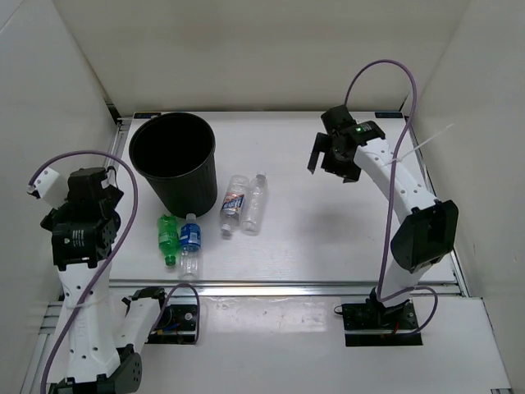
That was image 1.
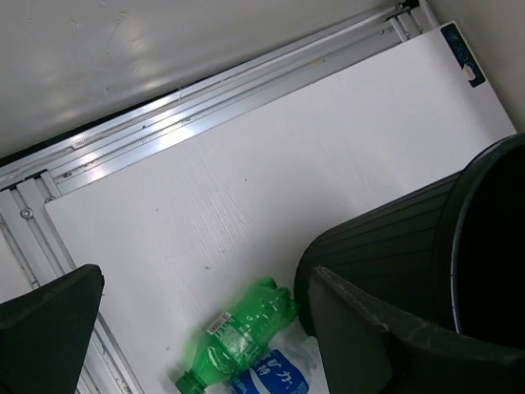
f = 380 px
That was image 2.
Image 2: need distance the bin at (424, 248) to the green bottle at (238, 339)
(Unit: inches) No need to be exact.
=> The actual distance between the bin at (424, 248) and the green bottle at (238, 339) is close to 8 inches.
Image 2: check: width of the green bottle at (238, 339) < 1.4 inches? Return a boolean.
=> False
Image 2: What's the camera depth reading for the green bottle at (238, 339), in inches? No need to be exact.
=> Relative to the camera, the green bottle at (238, 339) sits at a depth of 16 inches.
